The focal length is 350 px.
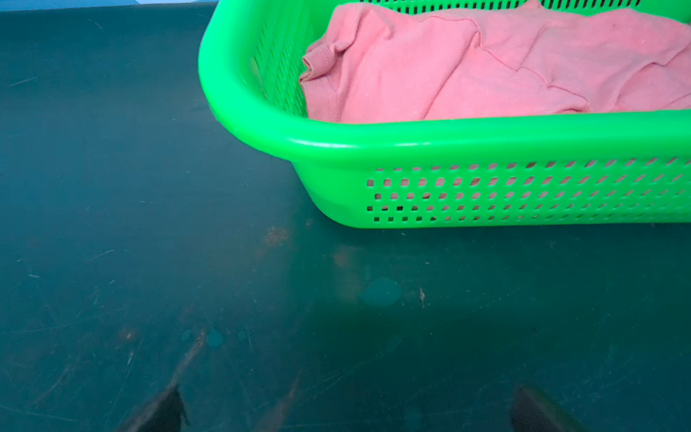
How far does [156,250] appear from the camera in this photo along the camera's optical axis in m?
0.196

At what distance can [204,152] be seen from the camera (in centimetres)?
24.1

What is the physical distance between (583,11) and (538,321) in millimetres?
265

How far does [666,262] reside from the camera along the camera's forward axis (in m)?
0.180

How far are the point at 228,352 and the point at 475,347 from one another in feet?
0.380

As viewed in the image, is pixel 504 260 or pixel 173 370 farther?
pixel 504 260

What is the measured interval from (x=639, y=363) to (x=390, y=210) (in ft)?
0.412

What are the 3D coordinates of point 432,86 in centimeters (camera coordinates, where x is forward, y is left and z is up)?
(21.3, -5.4, 7.5)

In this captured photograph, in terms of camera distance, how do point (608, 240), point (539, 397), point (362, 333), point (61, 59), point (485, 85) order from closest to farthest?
point (539, 397), point (362, 333), point (608, 240), point (485, 85), point (61, 59)

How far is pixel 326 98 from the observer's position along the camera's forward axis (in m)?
0.213

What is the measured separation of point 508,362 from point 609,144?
0.318 feet

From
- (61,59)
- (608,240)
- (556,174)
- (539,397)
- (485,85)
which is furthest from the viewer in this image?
(61,59)

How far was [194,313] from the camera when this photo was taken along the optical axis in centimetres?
17.5

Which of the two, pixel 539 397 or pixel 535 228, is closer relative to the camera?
pixel 539 397

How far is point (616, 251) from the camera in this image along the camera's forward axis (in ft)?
0.606

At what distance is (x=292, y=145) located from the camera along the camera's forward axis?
10.9cm

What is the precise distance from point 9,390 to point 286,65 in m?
0.201

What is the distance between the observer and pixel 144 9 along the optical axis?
372mm

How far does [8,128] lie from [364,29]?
11.10 inches

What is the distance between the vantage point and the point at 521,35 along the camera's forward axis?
247 millimetres

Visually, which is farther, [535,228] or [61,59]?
[61,59]

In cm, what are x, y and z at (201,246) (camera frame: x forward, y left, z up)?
(19.7, 8.3, -1.6)

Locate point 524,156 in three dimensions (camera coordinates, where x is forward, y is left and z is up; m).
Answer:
(0.108, -0.055, 0.017)
